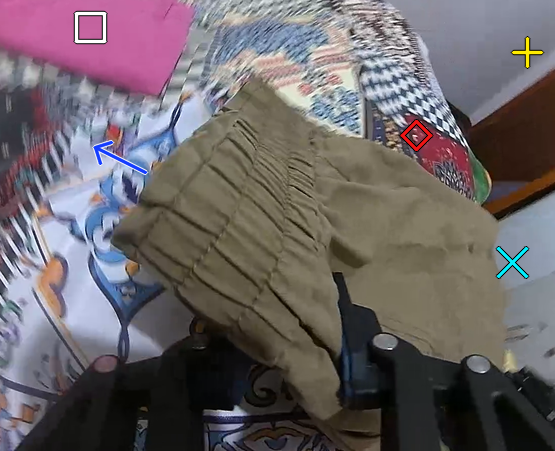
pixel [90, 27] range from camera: 20.3 centimetres
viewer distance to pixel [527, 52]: 131.0 centimetres
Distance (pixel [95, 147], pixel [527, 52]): 236.5 centimetres
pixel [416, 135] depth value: 34.9 centimetres
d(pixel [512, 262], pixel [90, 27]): 153.7 centimetres
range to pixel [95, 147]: 17.7 centimetres
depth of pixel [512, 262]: 107.9 centimetres
